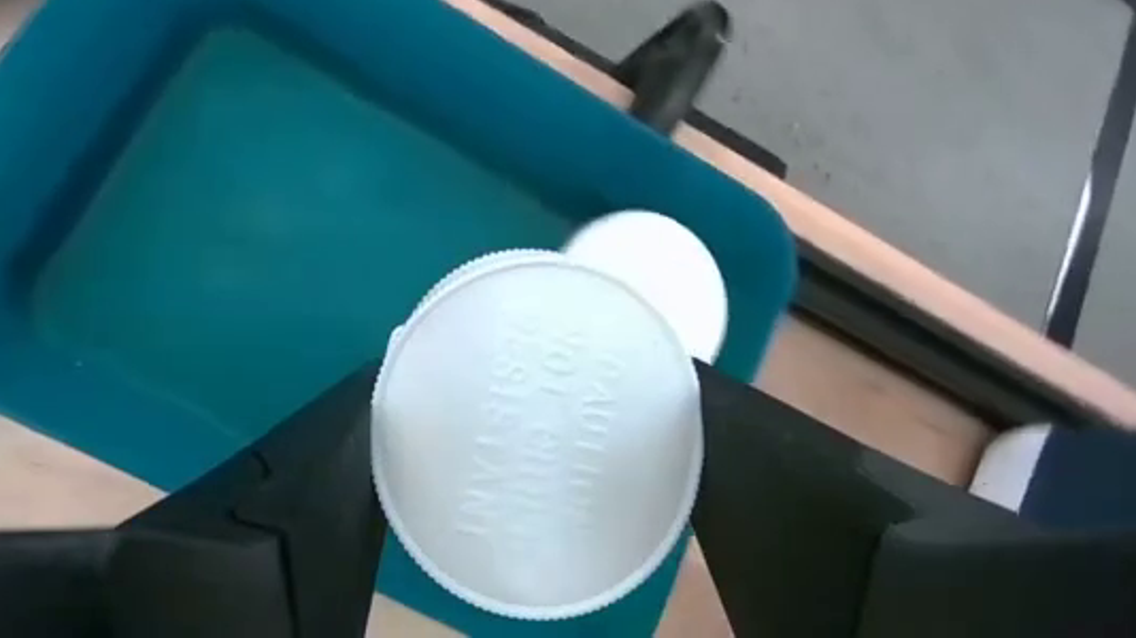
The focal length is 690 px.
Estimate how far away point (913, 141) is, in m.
1.319
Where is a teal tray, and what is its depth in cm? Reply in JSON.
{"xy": [252, 137], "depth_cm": 21.2}
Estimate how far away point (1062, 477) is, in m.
0.223
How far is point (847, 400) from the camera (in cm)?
25.3
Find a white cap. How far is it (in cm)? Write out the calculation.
Pixel: (630, 243)
Endpoints: (600, 220), (725, 321)
Size in pixels = √((725 − 600)² + (321 − 220)²) = 161 px
Actual size ≈ 3.8 cm
Distance = focal length × actual size ÷ size in pixels = 690 × 3.8 ÷ 161 = 16.3 cm
